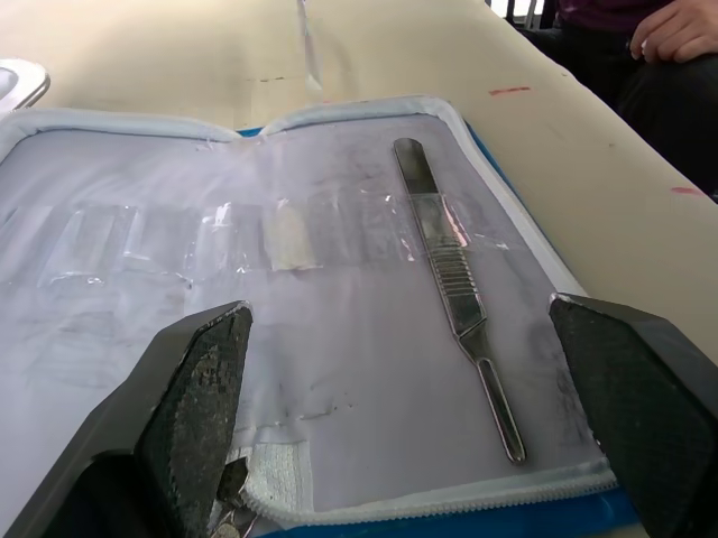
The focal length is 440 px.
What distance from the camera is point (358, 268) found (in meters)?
0.117

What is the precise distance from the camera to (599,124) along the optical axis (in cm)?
17.6

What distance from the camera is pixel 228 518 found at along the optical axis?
0.077m

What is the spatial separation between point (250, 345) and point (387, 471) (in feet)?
0.134

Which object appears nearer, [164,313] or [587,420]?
[587,420]

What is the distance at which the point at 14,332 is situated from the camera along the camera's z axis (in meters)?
0.099

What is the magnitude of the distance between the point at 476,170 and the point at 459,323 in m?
0.063

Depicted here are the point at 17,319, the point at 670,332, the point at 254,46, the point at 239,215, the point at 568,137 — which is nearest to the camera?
the point at 670,332

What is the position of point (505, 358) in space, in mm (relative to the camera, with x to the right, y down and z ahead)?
(32, 20, 97)

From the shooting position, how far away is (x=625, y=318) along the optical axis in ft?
0.245

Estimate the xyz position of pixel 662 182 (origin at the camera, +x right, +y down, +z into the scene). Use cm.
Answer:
(10.1, -2.9, 14.4)

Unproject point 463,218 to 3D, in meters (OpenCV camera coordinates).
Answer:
(0.030, -0.015, 0.128)

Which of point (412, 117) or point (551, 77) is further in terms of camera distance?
point (551, 77)

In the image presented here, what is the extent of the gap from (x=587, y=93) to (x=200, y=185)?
0.570 ft

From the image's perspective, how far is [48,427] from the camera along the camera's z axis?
85 mm

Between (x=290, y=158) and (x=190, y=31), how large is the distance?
222 mm

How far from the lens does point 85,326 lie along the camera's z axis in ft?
0.333

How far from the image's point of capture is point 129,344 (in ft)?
0.327

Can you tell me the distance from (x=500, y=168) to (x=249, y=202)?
0.283 ft

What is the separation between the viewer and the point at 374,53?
0.252m

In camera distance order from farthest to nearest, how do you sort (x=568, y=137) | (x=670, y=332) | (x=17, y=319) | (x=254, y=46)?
1. (x=254, y=46)
2. (x=568, y=137)
3. (x=17, y=319)
4. (x=670, y=332)

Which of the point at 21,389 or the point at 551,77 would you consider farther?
the point at 551,77

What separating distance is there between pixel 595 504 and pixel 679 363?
31mm
